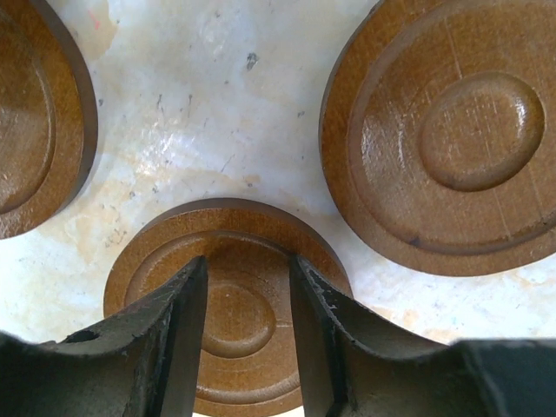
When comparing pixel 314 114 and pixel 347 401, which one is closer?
pixel 347 401

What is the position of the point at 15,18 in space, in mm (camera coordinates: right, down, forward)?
(-88, -64, 121)

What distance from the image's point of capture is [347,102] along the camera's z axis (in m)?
0.128

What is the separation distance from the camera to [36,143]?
0.449ft

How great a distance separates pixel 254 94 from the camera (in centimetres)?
13.6

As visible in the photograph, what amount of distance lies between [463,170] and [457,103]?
2.4cm

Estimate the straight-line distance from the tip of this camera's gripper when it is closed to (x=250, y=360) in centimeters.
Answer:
5.2

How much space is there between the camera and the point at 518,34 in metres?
0.121

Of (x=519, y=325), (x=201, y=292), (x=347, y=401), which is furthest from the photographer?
(x=519, y=325)

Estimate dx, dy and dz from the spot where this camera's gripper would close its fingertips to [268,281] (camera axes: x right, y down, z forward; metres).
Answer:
(0.008, 0.009, 0.006)

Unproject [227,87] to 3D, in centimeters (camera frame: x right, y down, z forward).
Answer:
(-1.9, -4.4, 13.6)

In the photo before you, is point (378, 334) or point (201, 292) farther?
point (201, 292)

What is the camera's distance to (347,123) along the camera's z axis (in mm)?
130

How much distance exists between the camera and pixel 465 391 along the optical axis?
34 mm

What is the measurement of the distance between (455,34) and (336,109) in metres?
0.043

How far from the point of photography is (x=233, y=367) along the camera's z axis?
17.1 cm

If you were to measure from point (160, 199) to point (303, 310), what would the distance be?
78 millimetres

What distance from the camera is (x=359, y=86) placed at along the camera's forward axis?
0.412 feet

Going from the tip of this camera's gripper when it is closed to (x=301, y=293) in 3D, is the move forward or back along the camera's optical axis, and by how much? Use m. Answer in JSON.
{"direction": "back", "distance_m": 0.036}

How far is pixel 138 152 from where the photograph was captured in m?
0.145

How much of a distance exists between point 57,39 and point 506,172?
0.536 ft

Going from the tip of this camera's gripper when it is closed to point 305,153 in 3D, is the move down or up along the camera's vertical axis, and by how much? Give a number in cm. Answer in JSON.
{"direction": "up", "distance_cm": 4.2}

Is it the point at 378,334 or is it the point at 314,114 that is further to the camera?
the point at 314,114

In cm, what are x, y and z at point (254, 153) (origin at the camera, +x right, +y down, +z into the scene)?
(-0.9, -2.1, 14.4)

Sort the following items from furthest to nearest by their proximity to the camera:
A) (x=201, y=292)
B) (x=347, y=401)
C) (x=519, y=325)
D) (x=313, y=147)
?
(x=519, y=325), (x=313, y=147), (x=201, y=292), (x=347, y=401)

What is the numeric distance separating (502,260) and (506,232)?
1.1cm

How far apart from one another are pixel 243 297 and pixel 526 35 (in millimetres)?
136
